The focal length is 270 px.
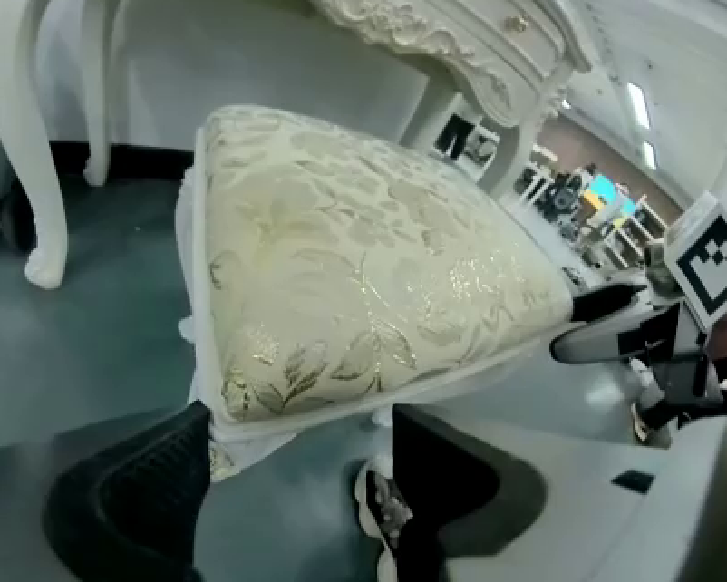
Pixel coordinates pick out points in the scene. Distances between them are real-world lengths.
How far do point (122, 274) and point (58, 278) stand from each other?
130 millimetres

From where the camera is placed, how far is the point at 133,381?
1.085ft

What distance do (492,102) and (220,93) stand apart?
0.636 m

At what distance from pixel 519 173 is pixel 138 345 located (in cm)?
87.7

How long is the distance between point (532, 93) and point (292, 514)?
83.6 cm

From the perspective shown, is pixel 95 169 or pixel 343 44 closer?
pixel 95 169

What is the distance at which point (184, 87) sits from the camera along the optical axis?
48.3cm

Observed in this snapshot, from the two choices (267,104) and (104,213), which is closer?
(104,213)

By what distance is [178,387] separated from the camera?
14.60 inches

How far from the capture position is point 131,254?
449 mm

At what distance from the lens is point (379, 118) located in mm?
808

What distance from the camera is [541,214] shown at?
19.455 ft

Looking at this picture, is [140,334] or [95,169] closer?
[140,334]

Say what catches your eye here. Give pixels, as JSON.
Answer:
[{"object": "curved table leg", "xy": [24, 140]}]

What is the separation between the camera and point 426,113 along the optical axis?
29.99 inches

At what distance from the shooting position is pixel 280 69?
22.16 inches

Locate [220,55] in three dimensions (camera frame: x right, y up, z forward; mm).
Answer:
(-321, 581, 467)

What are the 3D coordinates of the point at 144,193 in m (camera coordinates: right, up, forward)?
(-0.583, 0.266, 0.557)
